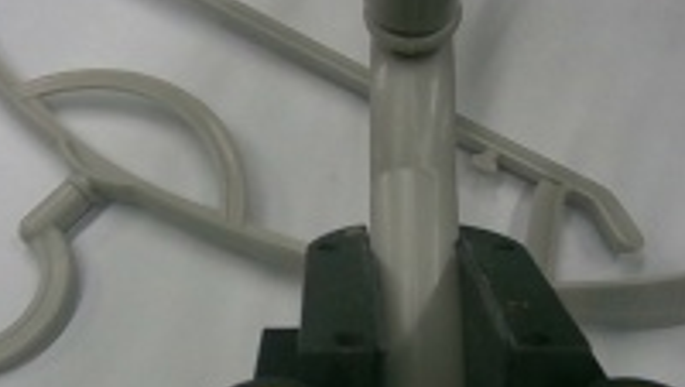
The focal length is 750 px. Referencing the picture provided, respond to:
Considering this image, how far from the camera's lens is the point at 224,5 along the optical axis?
0.338 metres

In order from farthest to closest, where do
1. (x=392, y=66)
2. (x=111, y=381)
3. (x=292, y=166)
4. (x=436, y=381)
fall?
(x=292, y=166)
(x=111, y=381)
(x=392, y=66)
(x=436, y=381)

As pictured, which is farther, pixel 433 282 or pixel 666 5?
pixel 666 5

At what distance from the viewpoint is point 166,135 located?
0.985ft

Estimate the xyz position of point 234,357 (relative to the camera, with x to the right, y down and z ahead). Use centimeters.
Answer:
(-3.5, 5.3, 23.8)

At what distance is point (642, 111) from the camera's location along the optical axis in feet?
0.987

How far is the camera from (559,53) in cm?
32.3

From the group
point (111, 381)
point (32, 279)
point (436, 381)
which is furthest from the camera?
point (32, 279)

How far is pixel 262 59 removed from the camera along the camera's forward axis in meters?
0.326

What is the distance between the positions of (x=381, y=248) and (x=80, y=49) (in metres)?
0.265

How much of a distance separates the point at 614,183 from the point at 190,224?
6.22 inches

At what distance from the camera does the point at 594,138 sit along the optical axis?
29.2 cm

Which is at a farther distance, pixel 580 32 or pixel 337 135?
pixel 580 32

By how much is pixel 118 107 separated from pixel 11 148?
0.146ft

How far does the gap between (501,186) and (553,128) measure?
0.125 feet

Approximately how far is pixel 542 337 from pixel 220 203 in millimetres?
203

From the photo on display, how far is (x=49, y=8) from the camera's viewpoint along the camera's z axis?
0.353 m

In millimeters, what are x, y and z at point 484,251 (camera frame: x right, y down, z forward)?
(20, 8, 103)

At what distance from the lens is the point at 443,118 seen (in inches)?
5.24

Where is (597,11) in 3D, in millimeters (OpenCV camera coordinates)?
(115, -82, 338)

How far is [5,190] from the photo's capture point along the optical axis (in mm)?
285

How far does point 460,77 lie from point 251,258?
121 mm
